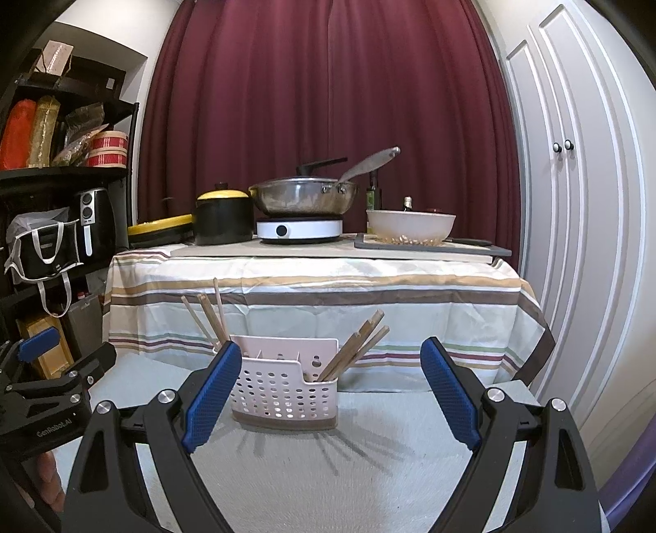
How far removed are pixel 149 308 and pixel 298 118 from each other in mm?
934

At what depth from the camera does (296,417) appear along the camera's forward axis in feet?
1.161

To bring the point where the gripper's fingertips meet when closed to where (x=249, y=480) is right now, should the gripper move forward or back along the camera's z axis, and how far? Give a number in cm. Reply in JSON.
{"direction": "forward", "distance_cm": 12.0}

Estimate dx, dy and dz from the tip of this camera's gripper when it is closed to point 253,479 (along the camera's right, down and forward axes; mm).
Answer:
(-107, 244, 124)

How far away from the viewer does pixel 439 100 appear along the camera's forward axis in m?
0.789

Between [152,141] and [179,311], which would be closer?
[179,311]

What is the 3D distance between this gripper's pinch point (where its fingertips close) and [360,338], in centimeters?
16.1

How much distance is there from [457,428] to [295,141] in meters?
1.101

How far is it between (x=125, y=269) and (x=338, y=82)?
3.565ft

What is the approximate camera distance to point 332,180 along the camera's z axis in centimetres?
57.5

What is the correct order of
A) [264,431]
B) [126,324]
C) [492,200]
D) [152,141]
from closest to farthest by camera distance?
[264,431] → [126,324] → [492,200] → [152,141]

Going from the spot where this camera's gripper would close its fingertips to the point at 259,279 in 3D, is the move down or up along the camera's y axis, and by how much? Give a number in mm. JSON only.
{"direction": "up", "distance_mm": 30}

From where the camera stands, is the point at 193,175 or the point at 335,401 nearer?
the point at 335,401

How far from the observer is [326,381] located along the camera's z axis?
33.7 cm

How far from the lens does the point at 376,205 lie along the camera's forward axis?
2.801 ft

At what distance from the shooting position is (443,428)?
335 mm

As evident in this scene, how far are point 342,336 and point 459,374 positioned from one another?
450mm

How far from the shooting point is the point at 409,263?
1.710 feet

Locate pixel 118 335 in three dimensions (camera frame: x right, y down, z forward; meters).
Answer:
(-0.725, 0.202, 0.619)

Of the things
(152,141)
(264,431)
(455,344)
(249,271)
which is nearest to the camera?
(264,431)

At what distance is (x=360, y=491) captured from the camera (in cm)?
23.9

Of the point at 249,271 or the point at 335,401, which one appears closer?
the point at 335,401

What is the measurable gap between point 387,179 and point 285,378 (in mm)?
862

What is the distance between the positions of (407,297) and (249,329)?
35.8 cm

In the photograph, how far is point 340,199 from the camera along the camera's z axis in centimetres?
62.7

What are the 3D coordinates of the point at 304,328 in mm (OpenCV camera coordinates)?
(-54, 112, 536)

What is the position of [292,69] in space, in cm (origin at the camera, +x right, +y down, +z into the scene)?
(-16.6, -93.4, 83.6)
